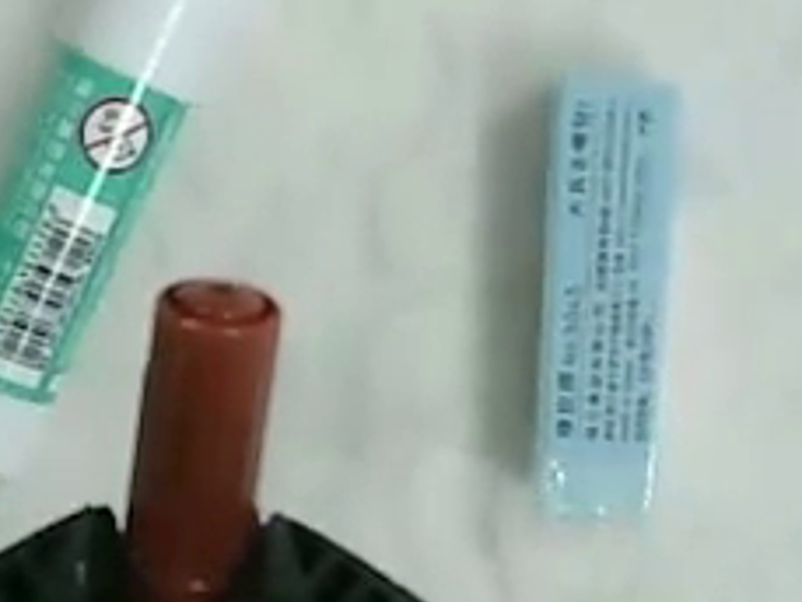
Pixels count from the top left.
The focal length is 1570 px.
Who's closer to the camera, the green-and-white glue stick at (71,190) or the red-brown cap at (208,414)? The red-brown cap.
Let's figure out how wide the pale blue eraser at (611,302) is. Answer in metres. About 0.016 metres.
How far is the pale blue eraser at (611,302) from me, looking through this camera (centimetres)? About 20.9 centimetres.
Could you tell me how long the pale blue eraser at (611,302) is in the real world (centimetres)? About 6.0 centimetres.
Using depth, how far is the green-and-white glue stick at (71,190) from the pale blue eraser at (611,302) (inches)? About 2.9 inches.
